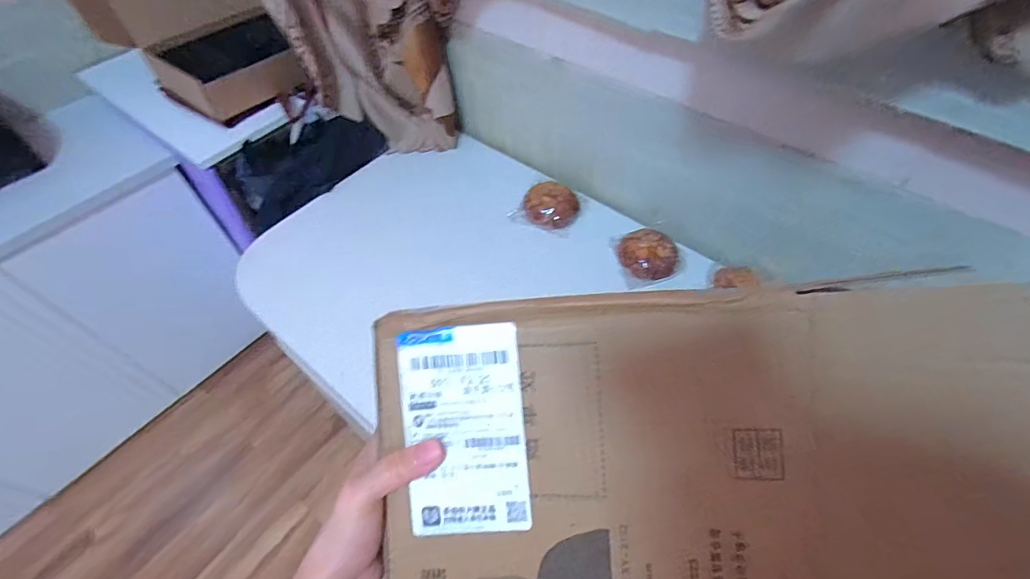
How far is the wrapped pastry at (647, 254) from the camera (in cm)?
82.6
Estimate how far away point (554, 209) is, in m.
0.89
